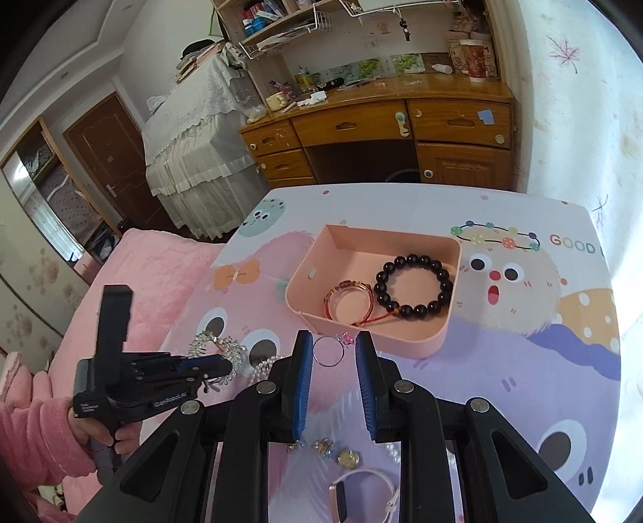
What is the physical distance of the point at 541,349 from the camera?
0.553ft

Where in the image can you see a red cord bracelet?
[346,300]

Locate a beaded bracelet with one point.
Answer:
[217,349]

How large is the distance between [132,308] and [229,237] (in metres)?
1.056

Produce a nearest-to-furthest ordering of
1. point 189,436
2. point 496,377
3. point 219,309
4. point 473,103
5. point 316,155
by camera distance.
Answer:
point 189,436 → point 496,377 → point 219,309 → point 473,103 → point 316,155

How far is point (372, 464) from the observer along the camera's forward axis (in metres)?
0.170

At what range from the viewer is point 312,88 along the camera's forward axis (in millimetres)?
1213

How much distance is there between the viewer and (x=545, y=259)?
22.5 cm

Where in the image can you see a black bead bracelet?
[414,288]

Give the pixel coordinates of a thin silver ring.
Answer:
[328,351]

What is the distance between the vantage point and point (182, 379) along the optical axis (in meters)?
0.177

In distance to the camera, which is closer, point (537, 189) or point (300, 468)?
point (300, 468)

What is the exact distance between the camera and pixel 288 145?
1064 millimetres

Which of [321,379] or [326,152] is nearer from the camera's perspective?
[321,379]

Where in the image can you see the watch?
[359, 505]

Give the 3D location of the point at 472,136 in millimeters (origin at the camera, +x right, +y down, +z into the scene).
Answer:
(472, -409, 621)

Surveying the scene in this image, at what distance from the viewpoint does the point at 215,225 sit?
175.9 centimetres

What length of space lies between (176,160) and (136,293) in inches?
40.46

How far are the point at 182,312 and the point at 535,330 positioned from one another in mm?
544

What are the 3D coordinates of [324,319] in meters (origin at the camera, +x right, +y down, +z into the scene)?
(0.003, 0.056, 0.240)

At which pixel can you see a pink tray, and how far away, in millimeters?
(404, 345), 205 millimeters

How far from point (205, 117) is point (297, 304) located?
136.1 centimetres

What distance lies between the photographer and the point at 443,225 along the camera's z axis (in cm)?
32.5
